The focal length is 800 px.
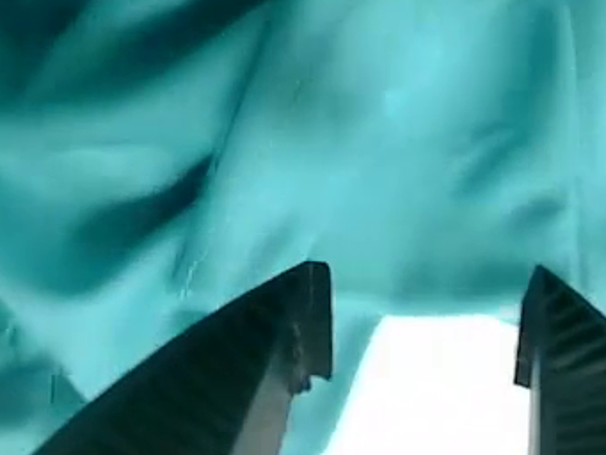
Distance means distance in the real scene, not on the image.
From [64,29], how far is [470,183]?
0.085m

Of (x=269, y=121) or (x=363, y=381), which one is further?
(x=363, y=381)

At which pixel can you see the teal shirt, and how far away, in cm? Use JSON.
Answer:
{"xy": [322, 18], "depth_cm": 14.4}

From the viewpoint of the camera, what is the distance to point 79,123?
0.498 feet

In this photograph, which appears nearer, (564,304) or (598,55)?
(564,304)

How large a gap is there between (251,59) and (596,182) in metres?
0.076

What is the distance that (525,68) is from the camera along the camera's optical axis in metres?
0.154

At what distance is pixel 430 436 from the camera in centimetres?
20.3

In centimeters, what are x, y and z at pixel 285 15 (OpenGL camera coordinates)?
(-0.3, 3.9, -14.5)

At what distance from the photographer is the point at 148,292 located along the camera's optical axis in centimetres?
17.7

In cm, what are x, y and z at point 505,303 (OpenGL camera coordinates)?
(4.5, -1.7, -17.7)

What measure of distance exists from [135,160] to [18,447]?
7.2 cm

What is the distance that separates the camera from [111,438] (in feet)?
0.317

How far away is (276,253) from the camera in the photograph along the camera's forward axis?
0.571 ft

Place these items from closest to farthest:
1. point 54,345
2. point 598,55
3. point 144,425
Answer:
point 144,425 < point 598,55 < point 54,345

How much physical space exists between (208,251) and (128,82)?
0.039m

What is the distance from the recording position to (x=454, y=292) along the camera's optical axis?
0.580ft

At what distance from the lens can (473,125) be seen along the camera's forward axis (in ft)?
0.529
